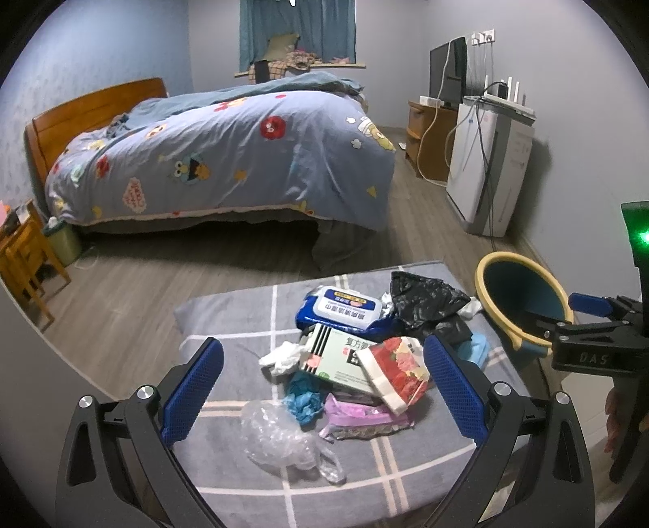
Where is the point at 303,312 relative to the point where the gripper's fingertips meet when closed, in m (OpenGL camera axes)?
(-0.031, -0.031, -0.232)

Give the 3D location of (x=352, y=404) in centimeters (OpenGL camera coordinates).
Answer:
(3.6, -17.5, -28.5)

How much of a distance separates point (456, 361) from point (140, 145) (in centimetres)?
111.5

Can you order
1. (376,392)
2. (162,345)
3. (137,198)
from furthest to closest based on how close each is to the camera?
(137,198) → (162,345) → (376,392)

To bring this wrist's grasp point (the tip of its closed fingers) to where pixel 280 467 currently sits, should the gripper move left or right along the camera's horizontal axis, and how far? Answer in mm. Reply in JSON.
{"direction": "left", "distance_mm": 54}

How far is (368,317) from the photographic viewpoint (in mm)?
355

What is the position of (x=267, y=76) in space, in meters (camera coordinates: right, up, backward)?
(-0.712, 2.353, -2.359)

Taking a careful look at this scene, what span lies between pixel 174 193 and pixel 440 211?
3.944ft

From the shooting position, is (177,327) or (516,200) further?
(516,200)

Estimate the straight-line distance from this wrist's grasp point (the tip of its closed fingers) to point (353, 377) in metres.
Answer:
0.191

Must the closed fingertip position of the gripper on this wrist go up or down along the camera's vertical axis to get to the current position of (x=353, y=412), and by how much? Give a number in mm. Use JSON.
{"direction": "down", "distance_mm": 142}

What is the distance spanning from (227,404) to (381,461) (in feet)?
0.704

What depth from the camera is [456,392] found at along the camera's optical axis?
77mm

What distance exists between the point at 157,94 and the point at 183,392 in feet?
10.529

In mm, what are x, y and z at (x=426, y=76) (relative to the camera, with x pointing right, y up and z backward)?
(1238, 2328, -2187)

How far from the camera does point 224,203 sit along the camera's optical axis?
2.461ft

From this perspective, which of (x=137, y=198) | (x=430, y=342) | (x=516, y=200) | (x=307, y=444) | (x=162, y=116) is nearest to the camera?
(x=430, y=342)

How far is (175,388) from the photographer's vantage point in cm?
7.0

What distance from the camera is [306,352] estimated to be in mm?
301

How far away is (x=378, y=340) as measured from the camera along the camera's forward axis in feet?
1.073

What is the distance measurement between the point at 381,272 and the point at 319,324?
202 millimetres

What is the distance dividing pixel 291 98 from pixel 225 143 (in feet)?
0.806

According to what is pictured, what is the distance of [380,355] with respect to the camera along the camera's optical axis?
0.961 feet

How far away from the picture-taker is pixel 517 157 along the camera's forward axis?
2.384 feet

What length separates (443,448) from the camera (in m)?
0.230

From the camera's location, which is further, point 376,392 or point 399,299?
point 399,299

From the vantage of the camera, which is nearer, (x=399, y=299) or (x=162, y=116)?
(x=399, y=299)
